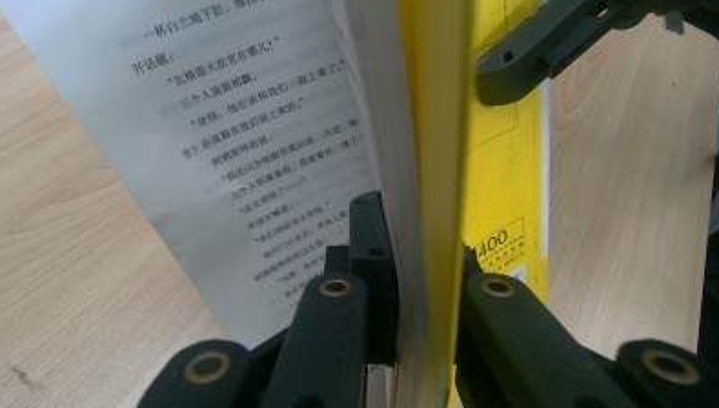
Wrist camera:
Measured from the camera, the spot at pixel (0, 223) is 20.4 centimeters away.
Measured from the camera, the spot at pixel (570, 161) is 31.7 centimeters away.
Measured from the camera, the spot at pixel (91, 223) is 21.4 centimeters away.
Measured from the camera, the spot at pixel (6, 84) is 24.4 centimeters away.
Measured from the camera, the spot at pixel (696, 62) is 43.5 centimeters away.
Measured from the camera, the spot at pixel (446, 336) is 7.6 centimeters away.
